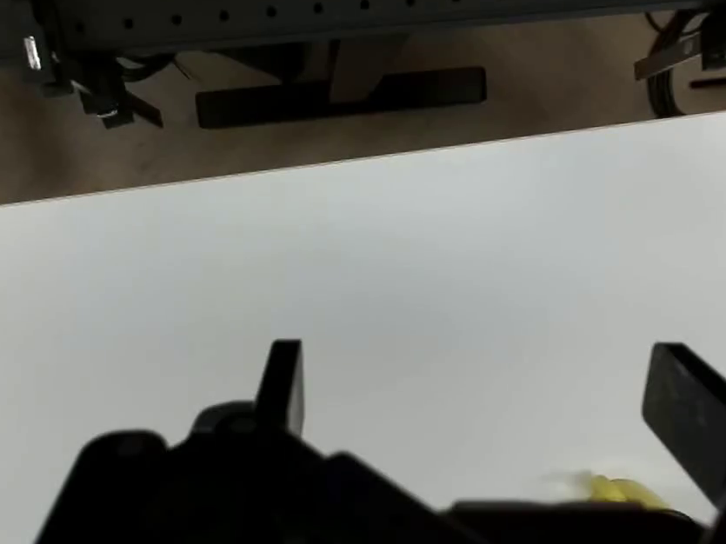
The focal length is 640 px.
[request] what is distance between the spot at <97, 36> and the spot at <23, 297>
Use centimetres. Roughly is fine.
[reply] 27
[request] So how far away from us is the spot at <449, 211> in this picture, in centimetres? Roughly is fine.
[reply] 67
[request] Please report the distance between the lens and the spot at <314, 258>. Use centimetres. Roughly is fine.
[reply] 66
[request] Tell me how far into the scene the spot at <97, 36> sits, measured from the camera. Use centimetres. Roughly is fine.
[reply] 60
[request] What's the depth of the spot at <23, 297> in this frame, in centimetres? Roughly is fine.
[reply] 64
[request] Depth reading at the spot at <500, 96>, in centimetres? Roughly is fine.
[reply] 142
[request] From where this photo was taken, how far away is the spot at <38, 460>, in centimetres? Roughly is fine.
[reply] 66
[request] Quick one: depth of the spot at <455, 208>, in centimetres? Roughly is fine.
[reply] 67
